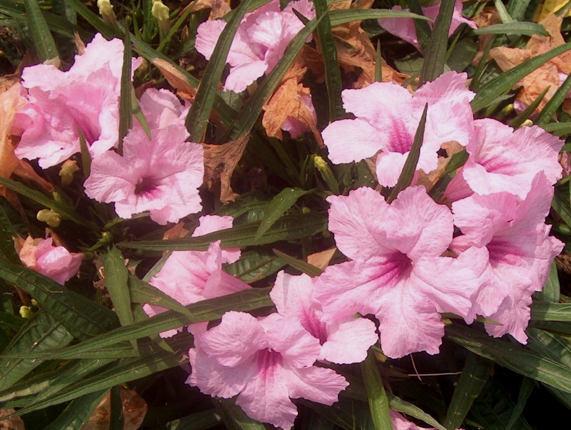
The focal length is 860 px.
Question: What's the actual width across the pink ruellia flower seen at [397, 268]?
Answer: 4.8 cm

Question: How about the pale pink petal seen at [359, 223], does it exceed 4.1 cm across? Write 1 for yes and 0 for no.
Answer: 0

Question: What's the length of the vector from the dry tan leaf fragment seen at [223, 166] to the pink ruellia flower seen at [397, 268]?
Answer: 7.2 cm

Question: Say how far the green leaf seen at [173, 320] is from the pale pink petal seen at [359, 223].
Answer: 6.1 cm

